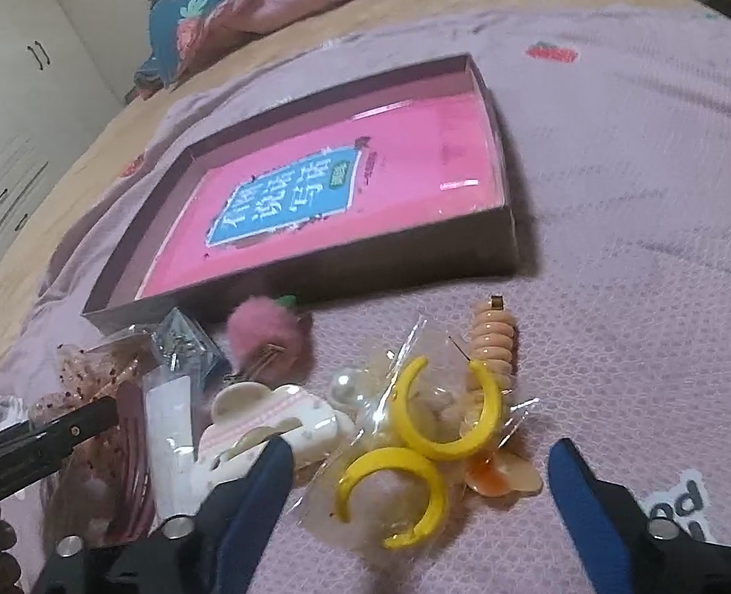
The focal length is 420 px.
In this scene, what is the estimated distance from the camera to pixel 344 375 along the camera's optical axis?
0.160 m

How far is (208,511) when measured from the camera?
76 mm

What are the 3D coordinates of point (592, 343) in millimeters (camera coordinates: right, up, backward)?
(91, -18, -148)

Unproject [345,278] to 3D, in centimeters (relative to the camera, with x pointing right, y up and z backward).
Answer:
(-1.0, 0.9, -20.3)

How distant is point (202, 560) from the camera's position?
0.064m

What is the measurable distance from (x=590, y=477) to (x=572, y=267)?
0.119 meters

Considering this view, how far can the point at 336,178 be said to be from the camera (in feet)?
0.963

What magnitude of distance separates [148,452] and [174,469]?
3.0 centimetres

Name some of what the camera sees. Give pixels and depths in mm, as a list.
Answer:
- pink book (324, 193): 288 mm
- white card (168, 435): 185 mm
- shallow brown box (317, 274): 203 mm
- dark red comb (135, 469): 195 mm
- orange flower clip (502, 479): 128 mm
- pink pompom (266, 331): 184 mm

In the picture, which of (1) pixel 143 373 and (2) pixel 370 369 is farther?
(1) pixel 143 373

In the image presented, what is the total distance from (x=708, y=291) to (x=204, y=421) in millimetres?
249

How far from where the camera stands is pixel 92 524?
0.185 m

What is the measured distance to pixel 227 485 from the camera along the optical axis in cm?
8.7

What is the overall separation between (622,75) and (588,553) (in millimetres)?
369

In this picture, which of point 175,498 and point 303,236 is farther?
point 303,236

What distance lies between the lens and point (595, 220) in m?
0.187

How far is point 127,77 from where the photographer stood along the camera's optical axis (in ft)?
7.078

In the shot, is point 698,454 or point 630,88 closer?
point 698,454
